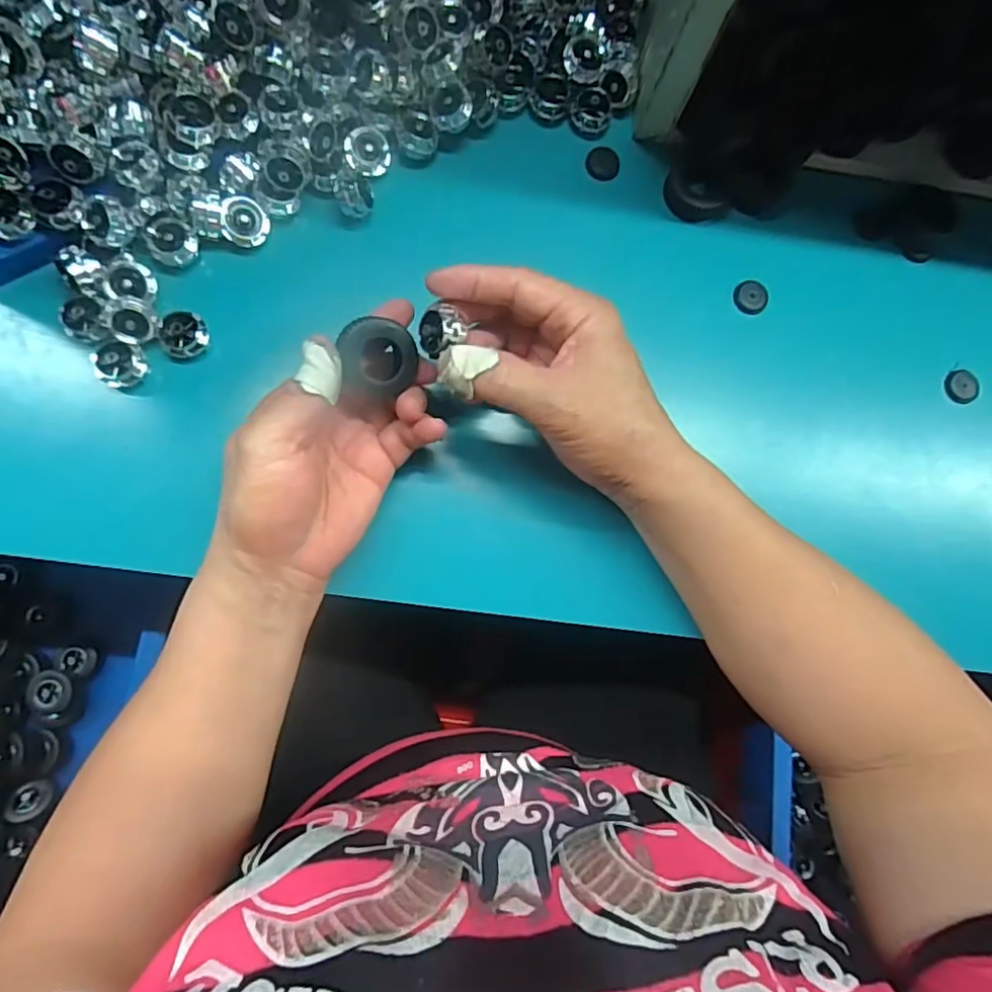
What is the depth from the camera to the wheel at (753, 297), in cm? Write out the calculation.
Opposite edges: (732, 297), (769, 297)
Real size across the line of sight ≈ 2.3 cm
Apparent size = 769 - 732 = 37 px
Focal length ≈ 590 px
Distance from the camera = focal length × real size / apparent size = 590 × 2.3 / 37 = 36.7 cm
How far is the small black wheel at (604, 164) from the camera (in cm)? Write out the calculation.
Opposite edges: (602, 146), (602, 182)
Real size across the line of sight ≈ 2.2 cm
Apparent size = 182 - 146 = 36 px
Distance from the camera = focal length × real size / apparent size = 590 × 2.2 / 36 = 36.1 cm
